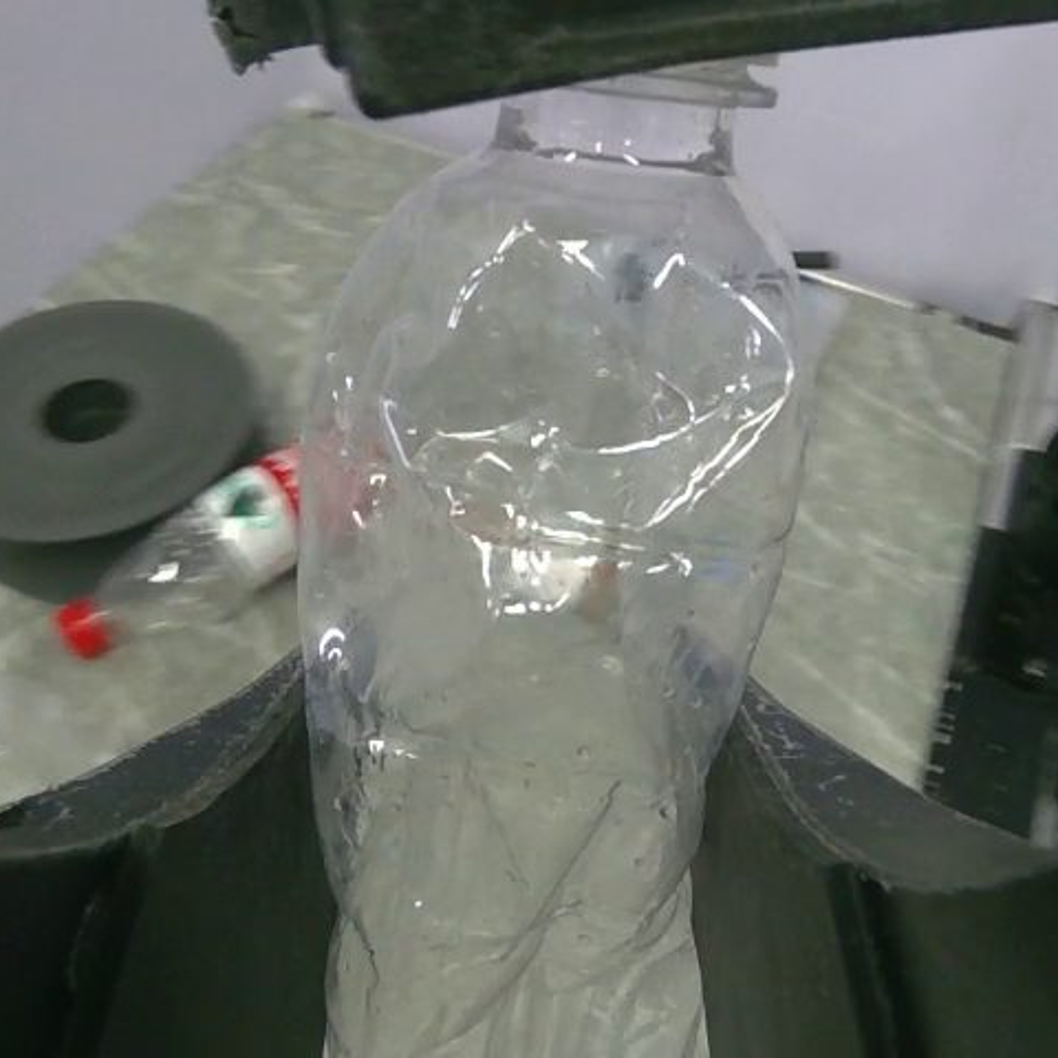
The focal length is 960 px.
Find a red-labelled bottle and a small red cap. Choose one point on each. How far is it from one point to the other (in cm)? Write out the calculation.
Red-labelled bottle: pixel (217, 552), depth ≈ 54.2 cm
Small red cap: pixel (80, 622), depth ≈ 52.4 cm
Difference across the image ≈ 8.0 cm
Depth difference = 54.2 - 52.4 = 1.8 cm
Distance = √(difference across the image² + depth difference²) = √(8.0² + 1.8²) = 8.2 cm
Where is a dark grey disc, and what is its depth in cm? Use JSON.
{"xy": [80, 424], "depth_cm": 58.4}
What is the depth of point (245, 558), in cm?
54.5
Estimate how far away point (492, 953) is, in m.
0.105
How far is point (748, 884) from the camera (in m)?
0.085
